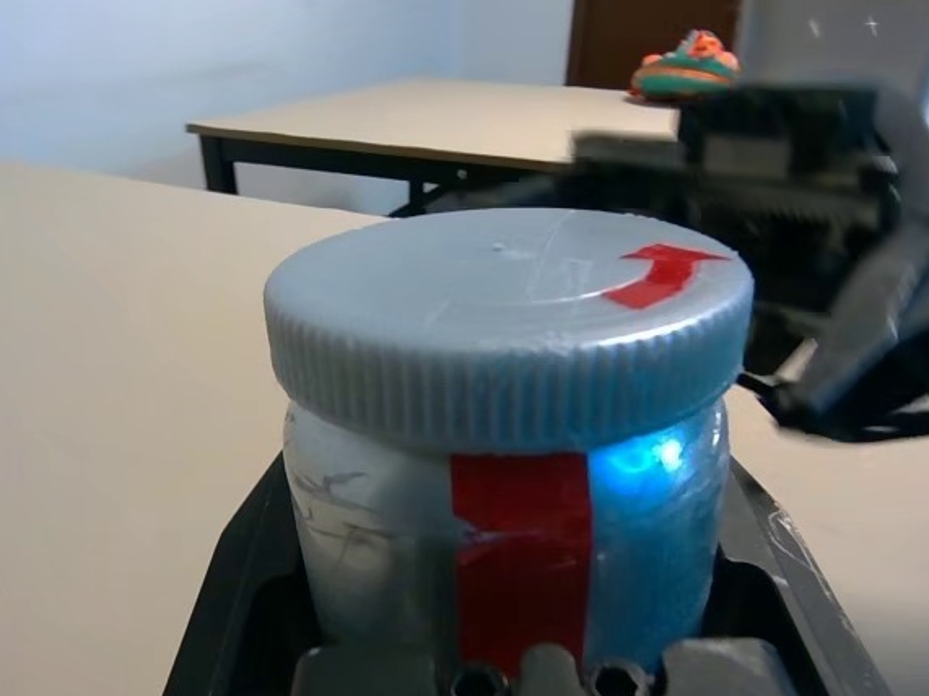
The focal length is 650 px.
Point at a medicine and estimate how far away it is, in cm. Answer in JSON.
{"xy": [508, 378], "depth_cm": 6.0}
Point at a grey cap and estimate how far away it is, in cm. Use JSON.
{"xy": [497, 329], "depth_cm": 6.2}
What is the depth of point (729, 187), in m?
0.162
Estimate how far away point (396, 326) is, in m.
0.063
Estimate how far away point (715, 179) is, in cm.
16.3
